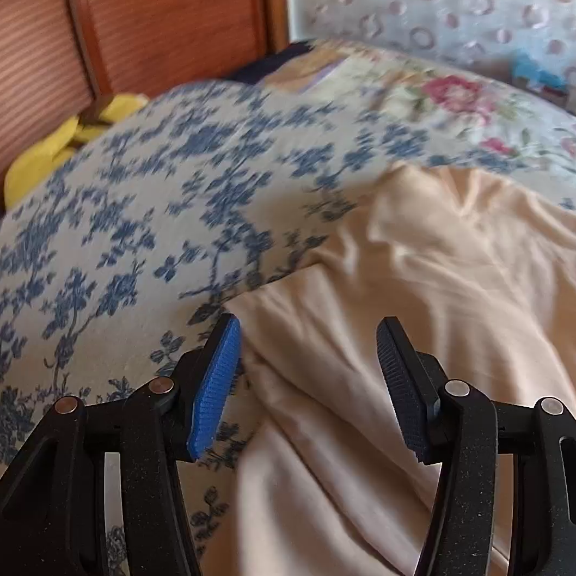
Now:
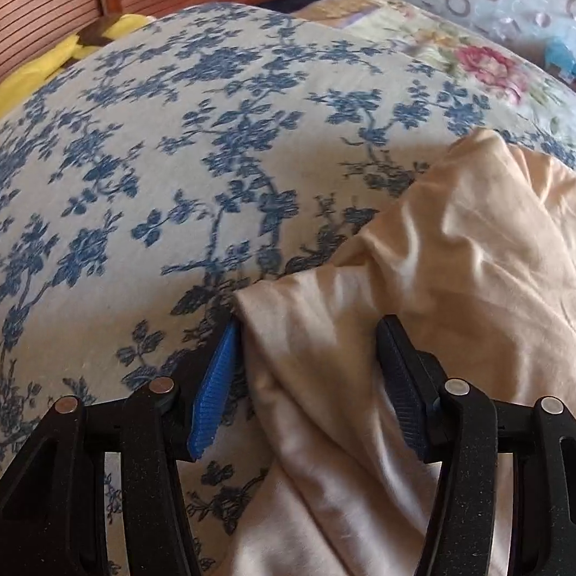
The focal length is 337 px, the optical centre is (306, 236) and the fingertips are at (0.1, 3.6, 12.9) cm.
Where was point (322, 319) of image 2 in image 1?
[284, 309]
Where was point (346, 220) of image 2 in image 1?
[307, 246]
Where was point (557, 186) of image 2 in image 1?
[484, 191]
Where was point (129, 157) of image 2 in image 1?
[144, 220]
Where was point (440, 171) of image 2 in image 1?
[366, 198]
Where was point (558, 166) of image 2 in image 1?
[482, 175]
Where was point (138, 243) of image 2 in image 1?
[159, 280]
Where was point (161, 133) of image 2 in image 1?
[167, 200]
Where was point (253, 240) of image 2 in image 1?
[242, 268]
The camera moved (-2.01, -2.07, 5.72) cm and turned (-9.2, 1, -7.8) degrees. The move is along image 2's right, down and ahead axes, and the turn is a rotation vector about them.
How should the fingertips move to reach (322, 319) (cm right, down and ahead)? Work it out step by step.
In image 1: (284, 309)
Lens distortion: small
With the camera's turn undone = (284, 309) rotated by (9.2, -1, 7.8) degrees = (273, 250)
Shift in y = 250 - 319 = -69 px
Pixels from centre = 250 - 236 = 14 px
Depth = (focal length · move down - pixels from centre · move ahead) / shift = (337 · (-2.07) - 14 · 5.72) / (-69) = (-697.59 - 80.08) / (-69) = -777.67 / (-69) = 11.3 cm
Right of the camera = (x - centre x) · depth / focal length = (322 - 306) · 11.3 / 337 = 0.5 cm
Down from the camera = (y - centre y) · depth / focal length = (319 - 236) · 11.3 / 337 = 2.8 cm
Offset = (right, down, depth) - fingertips = (0.5, 2.8, 11.3) - (0.1, 3.6, 12.9) = (0.4, -0.8, -1.6) cm
Between the fingers? maybe
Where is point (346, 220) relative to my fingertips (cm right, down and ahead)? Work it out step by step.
In image 1: (307, 246)
Lens distortion: small
With the camera's turn undone = (307, 246) rotated by (9.2, -1, 7.8) degrees = (303, 191)
Shift in x = 303 - 346 = -43 px
Pixels from centre = 303 - 306 = -3 px
Depth = (focal length · move right - pixels from centre · move ahead) / shift = (337 · (-2.01) - (-3) · 5.72) / (-43) = (-677.37 - (-17.16)) / (-43) = -660.21 / (-43) = 15.4 cm
Right of the camera = (x - centre x) · depth / focal length = (346 - 306) · 15.4 / 337 = 1.8 cm
Down from the camera = (y - centre y) · depth / focal length = (220 - 236) · 15.4 / 337 = -0.7 cm
Offset = (right, down, depth) - fingertips = (1.8, -0.7, 15.4) - (0.1, 3.6, 12.9) = (1.7, -4.3, 2.5) cm
Between the fingers? no
